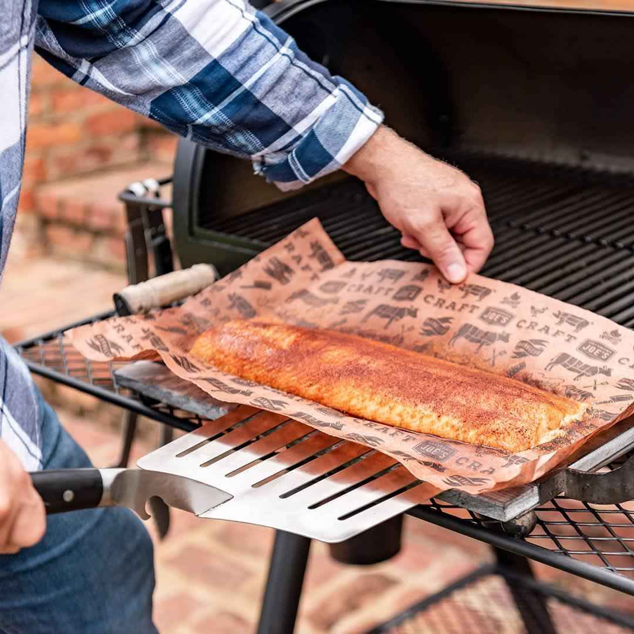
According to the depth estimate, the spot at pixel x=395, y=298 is 1305 mm from the camera.
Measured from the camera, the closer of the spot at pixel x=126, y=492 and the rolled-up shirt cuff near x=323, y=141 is the spot at pixel x=126, y=492.
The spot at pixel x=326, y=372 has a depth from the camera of 1165 mm.
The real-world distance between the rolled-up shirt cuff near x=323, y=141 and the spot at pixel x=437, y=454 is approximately 338 mm.
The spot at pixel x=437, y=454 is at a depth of 1060 mm.
